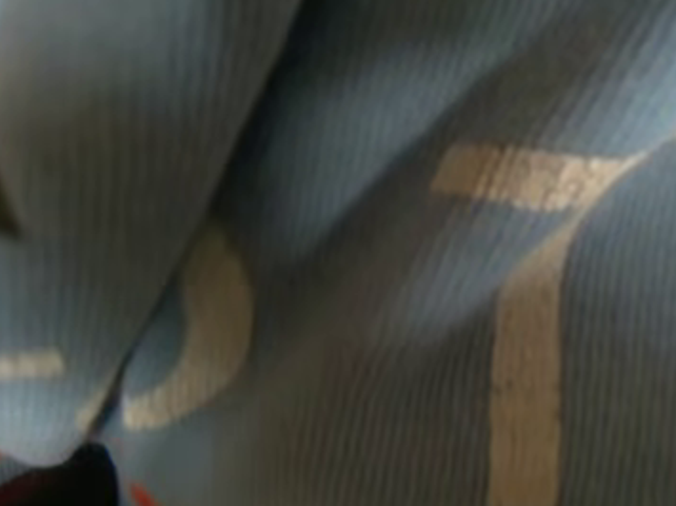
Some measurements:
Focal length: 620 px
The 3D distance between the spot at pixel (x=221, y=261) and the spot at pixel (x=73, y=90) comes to 1.0 in.
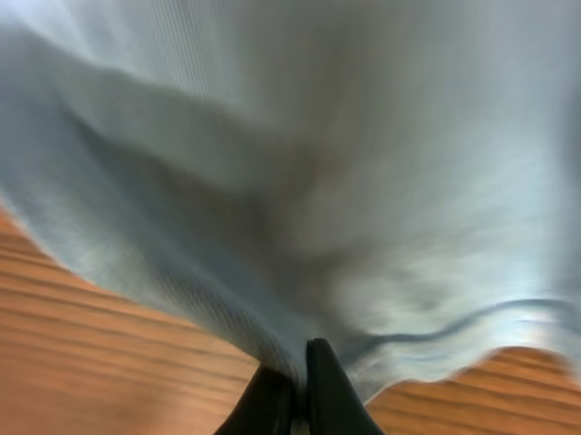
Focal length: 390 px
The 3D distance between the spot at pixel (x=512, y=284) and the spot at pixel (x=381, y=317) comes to 1.6 in.
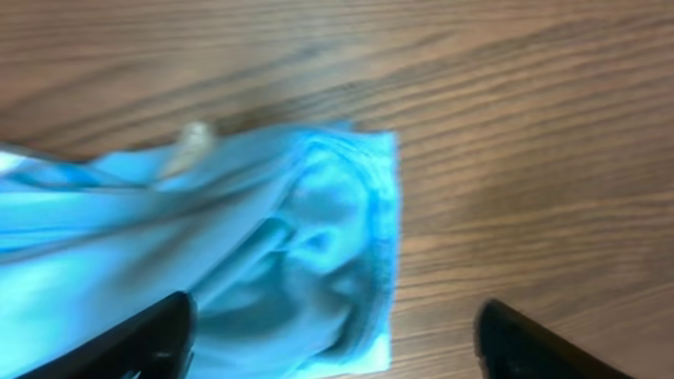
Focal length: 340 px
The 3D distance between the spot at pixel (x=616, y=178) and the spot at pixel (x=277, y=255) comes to 9.5 in.
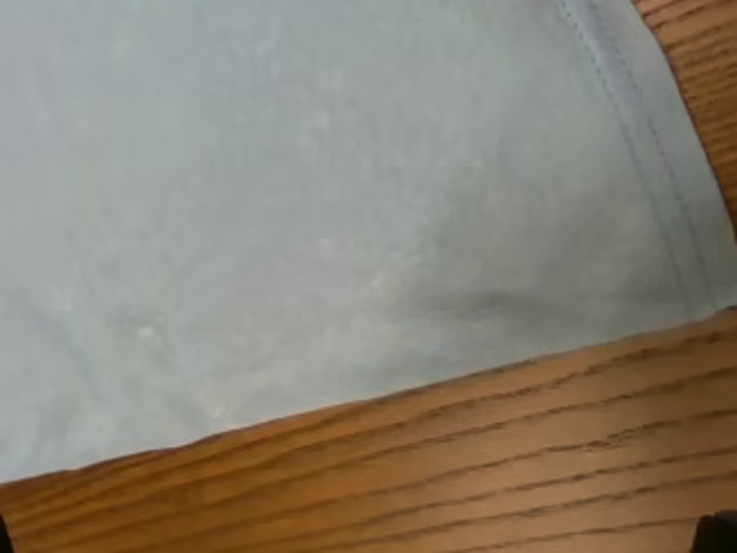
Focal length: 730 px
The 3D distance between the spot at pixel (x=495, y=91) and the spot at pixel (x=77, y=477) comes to 8.6 in.
